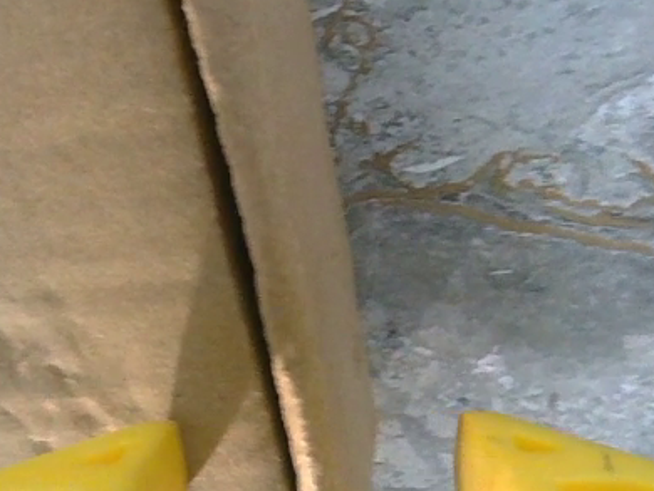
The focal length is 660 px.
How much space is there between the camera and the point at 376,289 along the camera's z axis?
137 millimetres

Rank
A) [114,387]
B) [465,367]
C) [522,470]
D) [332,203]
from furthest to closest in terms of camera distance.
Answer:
[465,367] > [332,203] > [114,387] > [522,470]

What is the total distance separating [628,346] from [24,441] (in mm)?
114

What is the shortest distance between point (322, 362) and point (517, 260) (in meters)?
0.053

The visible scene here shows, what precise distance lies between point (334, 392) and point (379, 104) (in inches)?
2.10

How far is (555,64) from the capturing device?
0.373ft

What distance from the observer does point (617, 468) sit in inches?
2.96

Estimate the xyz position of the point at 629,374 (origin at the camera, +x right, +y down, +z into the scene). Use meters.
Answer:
(0.062, 0.026, 0.137)

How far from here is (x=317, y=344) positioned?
93 mm

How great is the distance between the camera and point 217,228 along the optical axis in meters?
0.087

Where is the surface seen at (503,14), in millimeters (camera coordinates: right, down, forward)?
(31, -40, 111)

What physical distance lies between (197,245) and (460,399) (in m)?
0.081

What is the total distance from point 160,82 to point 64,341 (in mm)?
44

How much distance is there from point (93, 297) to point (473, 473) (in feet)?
0.192

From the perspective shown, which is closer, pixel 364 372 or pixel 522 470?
pixel 522 470

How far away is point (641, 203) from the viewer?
0.122 meters

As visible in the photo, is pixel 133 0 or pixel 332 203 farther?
pixel 332 203

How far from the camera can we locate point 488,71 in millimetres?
116

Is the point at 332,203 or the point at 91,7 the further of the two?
the point at 332,203

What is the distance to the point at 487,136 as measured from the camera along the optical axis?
121mm

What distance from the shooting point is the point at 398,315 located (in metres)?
0.139

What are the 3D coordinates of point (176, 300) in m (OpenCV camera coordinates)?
(-0.021, 0.008, 0.092)

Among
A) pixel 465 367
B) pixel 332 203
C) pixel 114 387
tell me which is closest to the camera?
pixel 114 387
